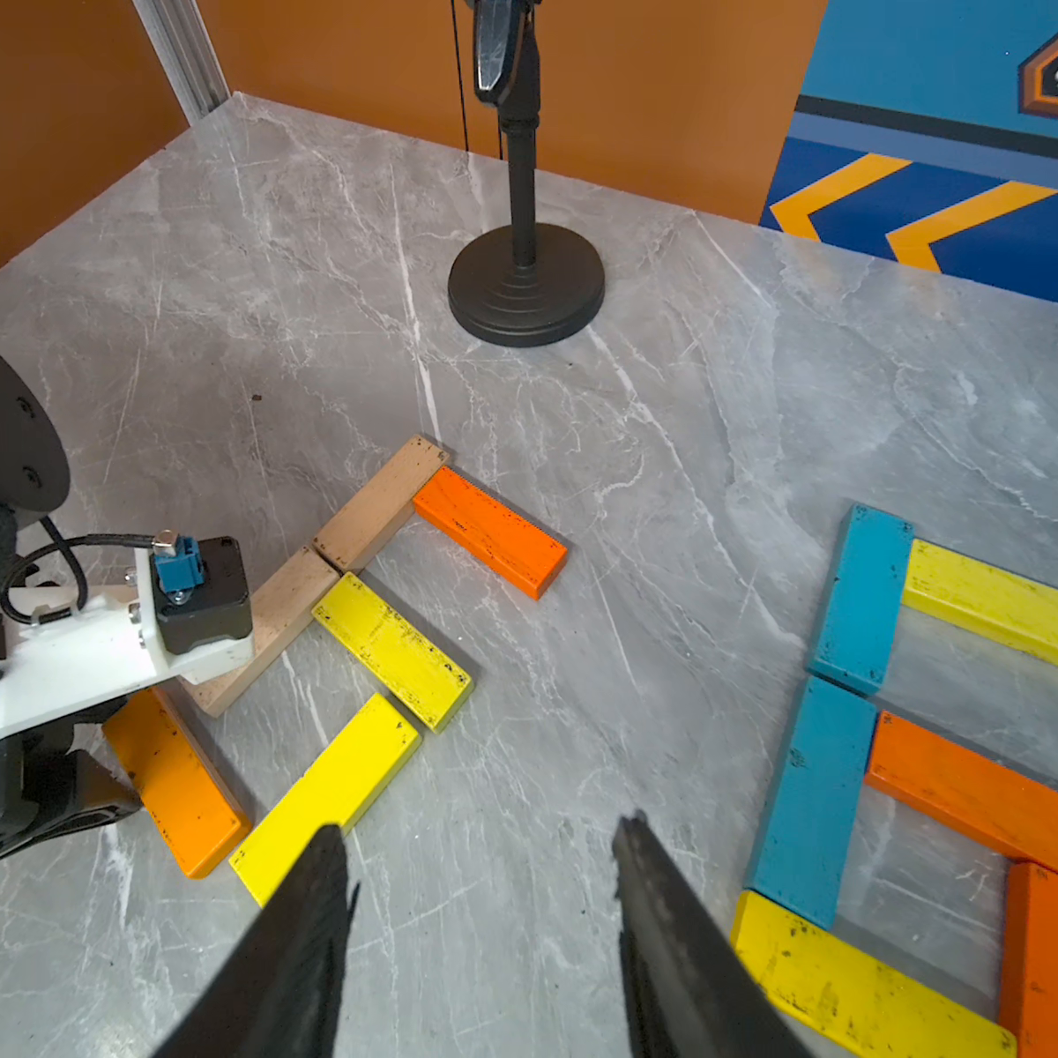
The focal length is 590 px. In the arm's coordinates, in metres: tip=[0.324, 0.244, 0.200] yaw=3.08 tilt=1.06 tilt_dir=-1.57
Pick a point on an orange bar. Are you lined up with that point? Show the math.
Orange bar: at (974, 795)
Going straight down, the gripper lands at: (531, 911)
Gap right in the image ≈ 0.183 m
Gap up in the image ≈ 0.038 m
Image right, in the arm's axes = (cos(yaw), sin(yaw)) = (cos(3.08), sin(3.08)) = (-0.998, 0.062)
Image up, in the arm's axes = (-sin(yaw), cos(yaw)) = (-0.062, -0.998)
Move = gap right × image right + gap up × image up = 0.183 × (-0.998, 0.062) + 0.038 × (-0.062, -0.998) = (-0.185, -0.027) m
Goal = tip + move = (0.324, 0.244) + (-0.185, -0.027) = (0.139, 0.217) m
Distance to move = √((-0.185)² + (-0.027)²) = 0.187 m
Lined up (within 0.02 m)? 0.187 ≥ 0.02, so no
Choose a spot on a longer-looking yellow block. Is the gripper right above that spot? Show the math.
Longer-looking yellow block: at (375, 743)
Going straight down, the gripper lands at: (531, 911)
Gap right in the image ≈ -0.070 m
Gap up in the image ≈ 0.061 m
Image right, in the arm's axes = (cos(yaw), sin(yaw)) = (cos(3.08), sin(3.08)) = (-0.998, 0.062)
Image up, in the arm's axes = (-sin(yaw), cos(yaw)) = (-0.062, -0.998)
Move = gap right × image right + gap up × image up = -0.070 × (-0.998, 0.062) + 0.061 × (-0.062, -0.998) = (0.066, -0.065) m
Goal = tip + move = (0.324, 0.244) + (0.066, -0.065) = (0.390, 0.179) m
Distance to move = √(0.066² + (-0.065)²) = 0.093 m
Lined up (within 0.02 m)? 0.093 ≥ 0.02, so no
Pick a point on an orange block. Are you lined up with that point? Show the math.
Orange block: at (510, 545)
Going straight down, the gripper lands at: (531, 911)
Gap right in the image ≈ -0.005 m
Gap up in the image ≈ 0.157 m
Image right, in the arm's axes = (cos(yaw), sin(yaw)) = (cos(3.08), sin(3.08)) = (-0.998, 0.062)
Image up, in the arm's axes = (-sin(yaw), cos(yaw)) = (-0.062, -0.998)
Move = gap right × image right + gap up × image up = -0.005 × (-0.998, 0.062) + 0.157 × (-0.062, -0.998) = (-0.005, -0.157) m
Goal = tip + move = (0.324, 0.244) + (-0.005, -0.157) = (0.319, 0.087) m
Distance to move = √((-0.005)² + (-0.157)²) = 0.157 m
Lined up (within 0.02 m)? 0.157 ≥ 0.02, so no
